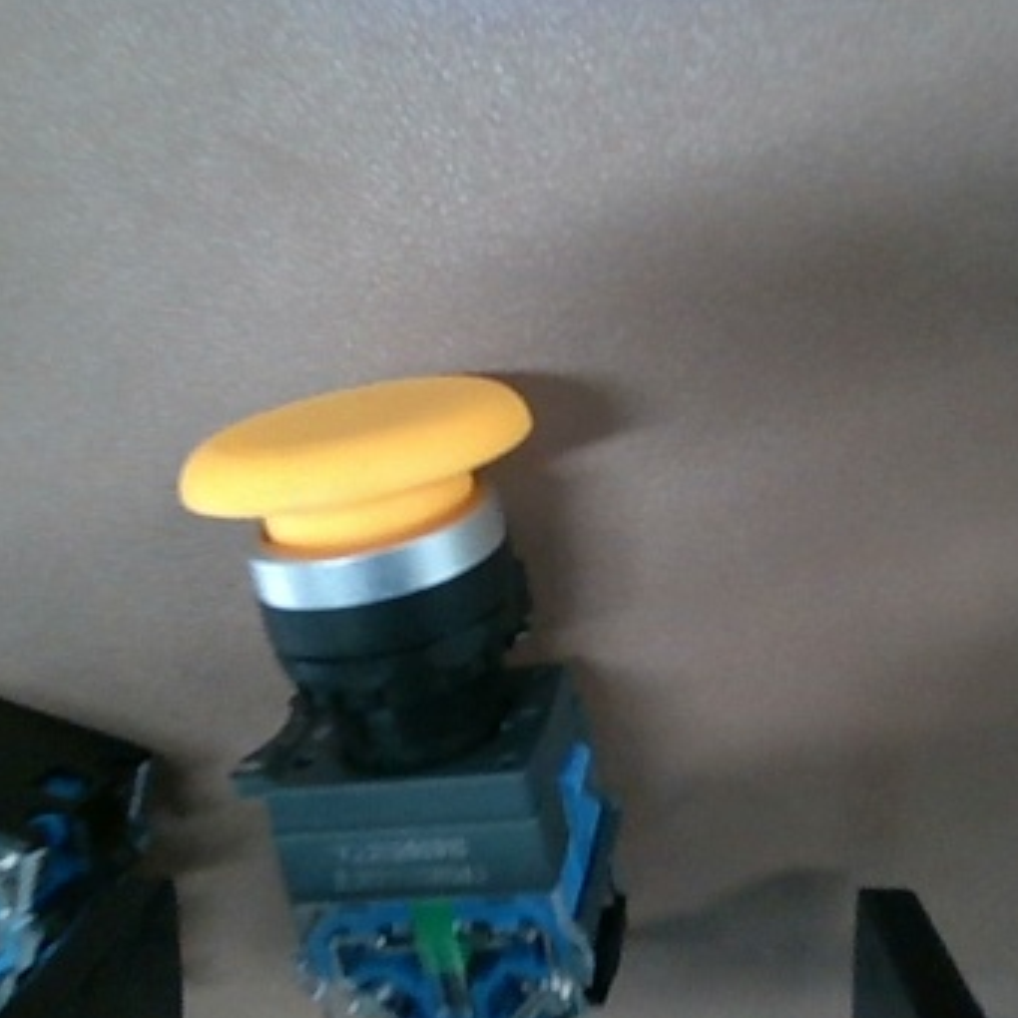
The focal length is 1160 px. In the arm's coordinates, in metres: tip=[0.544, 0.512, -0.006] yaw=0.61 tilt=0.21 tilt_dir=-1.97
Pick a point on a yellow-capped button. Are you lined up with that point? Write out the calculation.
Yellow-capped button: pixel (351, 471)
Spot straight below the gripper: (527, 914)
Gap right in the picture ≈ -0.006 m
Gap up in the picture ≈ 0.071 m
Picture right, in the arm's axes = (cos(yaw), sin(yaw)) = (cos(0.61), sin(0.61)) = (0.820, 0.573)
Picture up, in the arm's axes = (-sin(yaw), cos(yaw)) = (-0.573, 0.820)
Move = gap right * picture right + gap up * picture up = -0.006 * (0.820, 0.573) + 0.071 * (-0.573, 0.820) = (-0.046, 0.055) m
New position = tip + move = (0.544, 0.512) + (-0.046, 0.055) = (0.498, 0.567) m
Distance to move = sqrt((-0.046)^2 + 0.055^2) = 0.072 m
Lined up (within 0.02 m)? 0.072 >= 0.02, so no
